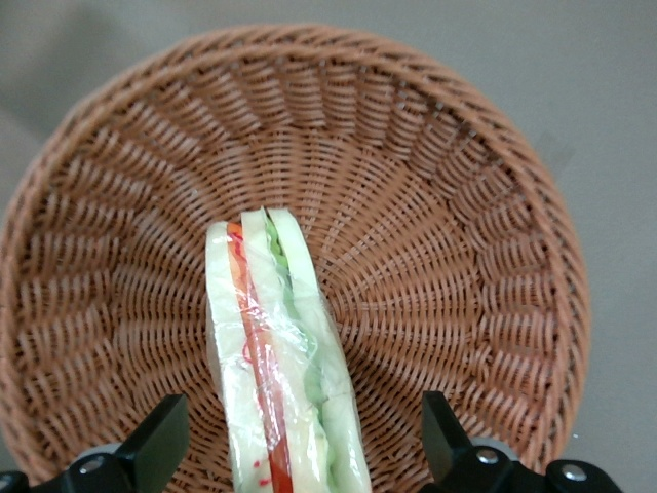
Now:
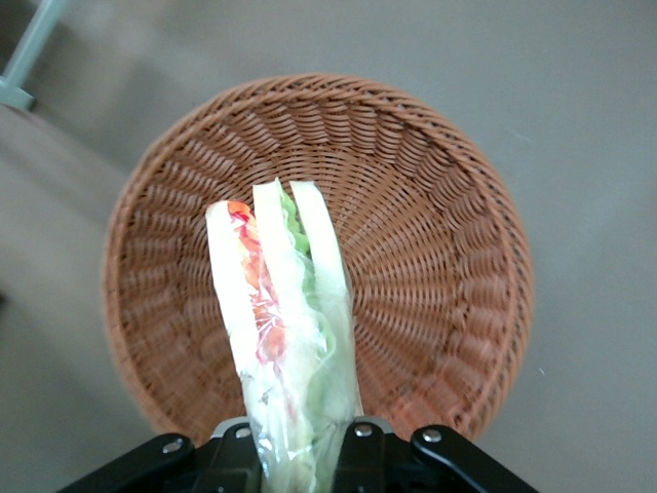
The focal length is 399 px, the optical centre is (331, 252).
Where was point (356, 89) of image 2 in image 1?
[370, 51]
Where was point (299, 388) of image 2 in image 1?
moved
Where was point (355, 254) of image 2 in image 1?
[352, 273]
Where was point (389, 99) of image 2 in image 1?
[413, 67]
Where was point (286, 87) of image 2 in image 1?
[276, 41]
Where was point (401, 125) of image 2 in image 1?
[426, 106]
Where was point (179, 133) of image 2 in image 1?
[120, 89]
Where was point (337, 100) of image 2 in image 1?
[343, 63]
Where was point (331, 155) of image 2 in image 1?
[327, 143]
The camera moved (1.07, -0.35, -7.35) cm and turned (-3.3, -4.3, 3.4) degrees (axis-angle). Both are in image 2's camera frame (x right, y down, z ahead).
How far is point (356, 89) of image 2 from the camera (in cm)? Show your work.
Same point in image 1: (370, 51)
Lens distortion: small
With the camera's turn undone = (370, 51) rotated by (3.3, 4.3, -3.4) degrees = (389, 16)
Disparity in y = 16 - 89 = -73 px
Pixels from centre = 16 - 252 = -236 px
Depth = (focal length · move down - pixels from centre · move ahead) / disparity = (399 · (-0.35) - (-236) · (-7.35)) / (-73) = (-139.65 - 1734.6) / (-73) = -1874.25 / (-73) = 25.7 cm
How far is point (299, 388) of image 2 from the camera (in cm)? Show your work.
Same point in image 1: it moved, so can't triangulate
Estimated depth ≈ 12.2 cm
